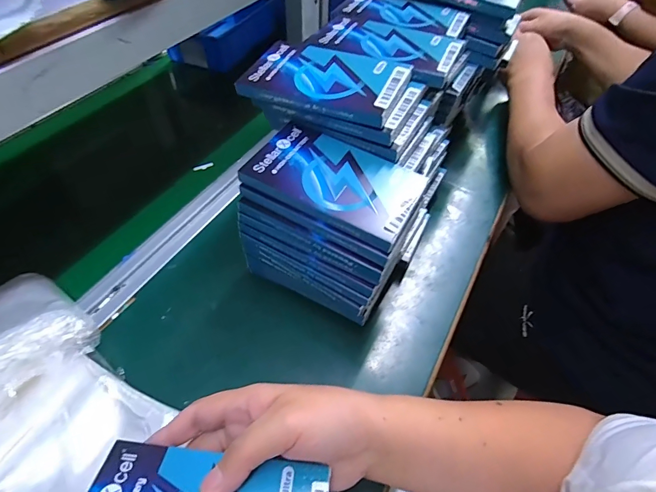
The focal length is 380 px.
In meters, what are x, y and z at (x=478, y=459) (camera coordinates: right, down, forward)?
(0.099, 0.141, 0.254)

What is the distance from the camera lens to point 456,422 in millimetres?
257

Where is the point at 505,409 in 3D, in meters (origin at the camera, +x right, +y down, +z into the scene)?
(0.126, 0.116, 0.273)

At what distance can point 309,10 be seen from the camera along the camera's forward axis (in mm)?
466

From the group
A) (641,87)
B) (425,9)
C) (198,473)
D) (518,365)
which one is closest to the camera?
(198,473)

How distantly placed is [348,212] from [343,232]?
0.62 inches

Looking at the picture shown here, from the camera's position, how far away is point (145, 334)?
1.211 ft

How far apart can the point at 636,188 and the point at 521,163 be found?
0.12 meters

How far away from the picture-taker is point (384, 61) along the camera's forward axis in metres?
0.33

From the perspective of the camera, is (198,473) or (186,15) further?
(186,15)

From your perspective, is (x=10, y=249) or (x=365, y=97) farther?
(x=10, y=249)

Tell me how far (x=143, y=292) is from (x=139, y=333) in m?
0.05

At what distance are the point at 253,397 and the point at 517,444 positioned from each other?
0.18 meters

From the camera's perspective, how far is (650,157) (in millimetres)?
344

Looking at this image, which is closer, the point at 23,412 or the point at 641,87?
the point at 23,412

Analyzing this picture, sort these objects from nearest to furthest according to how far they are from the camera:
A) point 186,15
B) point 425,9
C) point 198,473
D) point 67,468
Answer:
1. point 198,473
2. point 67,468
3. point 186,15
4. point 425,9

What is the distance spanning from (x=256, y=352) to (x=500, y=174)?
0.40 metres

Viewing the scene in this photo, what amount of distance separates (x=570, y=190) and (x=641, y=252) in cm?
9.9

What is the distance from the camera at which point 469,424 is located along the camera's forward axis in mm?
256

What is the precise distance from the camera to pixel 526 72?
553mm

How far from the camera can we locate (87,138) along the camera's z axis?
0.71 m

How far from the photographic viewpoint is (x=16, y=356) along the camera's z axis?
304mm

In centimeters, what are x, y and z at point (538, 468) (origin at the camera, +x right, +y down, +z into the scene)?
(13.8, 14.6, 25.2)
